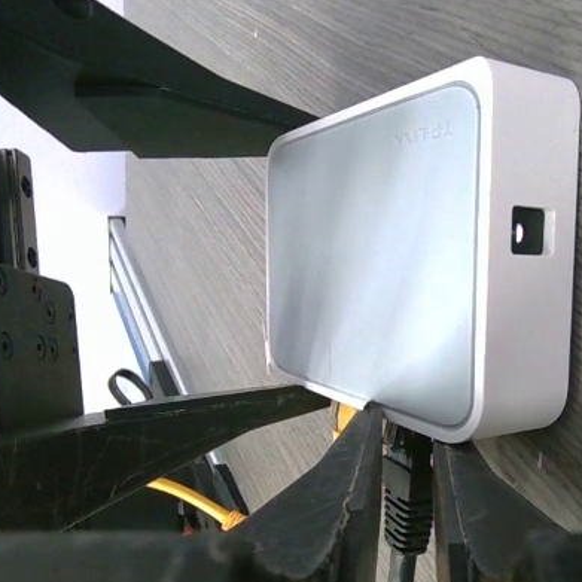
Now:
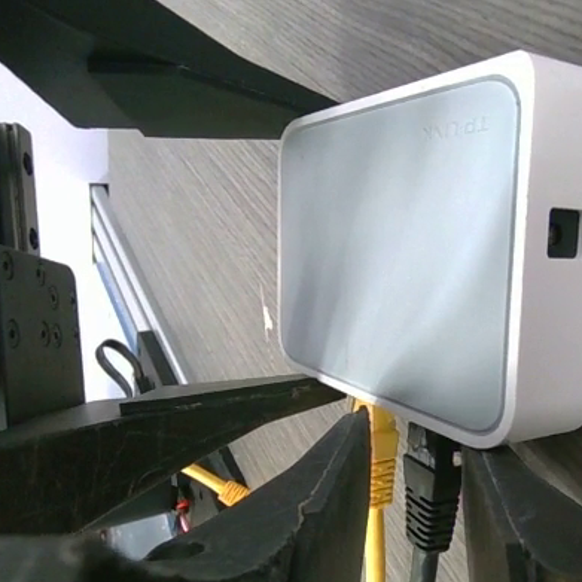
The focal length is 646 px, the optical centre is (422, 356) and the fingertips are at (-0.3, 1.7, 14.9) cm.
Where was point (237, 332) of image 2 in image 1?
[241, 365]
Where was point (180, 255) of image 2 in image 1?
[190, 289]
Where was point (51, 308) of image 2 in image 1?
[47, 323]
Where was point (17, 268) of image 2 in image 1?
[11, 284]
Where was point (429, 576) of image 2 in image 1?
[407, 579]
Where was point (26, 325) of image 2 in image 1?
[20, 338]
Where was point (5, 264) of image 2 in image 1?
out of view
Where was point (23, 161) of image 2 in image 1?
[21, 184]
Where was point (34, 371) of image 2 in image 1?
[29, 383]
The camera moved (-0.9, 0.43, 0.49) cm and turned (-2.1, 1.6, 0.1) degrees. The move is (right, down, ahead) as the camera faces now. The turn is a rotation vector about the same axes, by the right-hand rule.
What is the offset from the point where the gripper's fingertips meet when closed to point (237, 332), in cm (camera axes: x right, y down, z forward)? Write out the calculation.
Match in image 1: (241, 365)
Lens distortion: small
Without the rotation = (241, 365) rotated by (2.1, -1.6, -0.1) degrees = (221, 342)
Shift in x = 221 - 237 = -16 px
Pixels from centre = 221 - 422 = -201 px
Depth = (focal length · move right - pixels from centre · move ahead) / shift = (646 · (-0.9) - (-201) · 0.49) / (-16) = (-581.4 - (-98.49)) / (-16) = -482.91 / (-16) = 30.2 cm
Right of the camera = (x - centre x) · depth / focal length = (237 - 422) · 30.2 / 646 = -8.6 cm
Down from the camera = (y - centre y) · depth / focal length = (332 - 356) · 30.2 / 646 = -1.1 cm
From the fingertips = (right, down, depth) - fingertips = (-8.6, -1.1, 30.2) - (-0.3, 1.7, 14.9) = (-8.3, -2.8, 15.3) cm
Between the fingers? no
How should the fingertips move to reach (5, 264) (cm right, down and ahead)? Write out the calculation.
Match in image 1: out of view, so can't triangulate
Depth by eye ≈ 13.8 cm
Right of the camera = (x - centre x) · depth / focal length = (5 - 422) · 13.8 / 646 = -8.9 cm
Down from the camera = (y - centre y) · depth / focal length = (264 - 356) · 13.8 / 646 = -2.0 cm
From the fingertips = (right, down, depth) - fingertips = (-8.9, -2.0, 13.8) - (-0.3, 1.7, 14.9) = (-8.6, -3.7, -1.1) cm
Between the fingers? no
